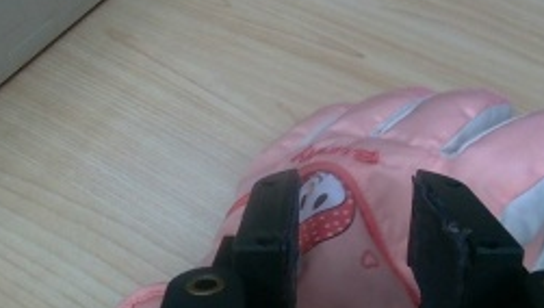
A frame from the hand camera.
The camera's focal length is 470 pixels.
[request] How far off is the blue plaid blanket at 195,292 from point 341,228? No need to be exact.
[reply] no blue plaid blanket in view
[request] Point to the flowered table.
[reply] not in the image
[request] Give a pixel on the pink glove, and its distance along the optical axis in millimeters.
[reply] 456,148, 134 millimetres
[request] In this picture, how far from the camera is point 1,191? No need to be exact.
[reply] 230 millimetres
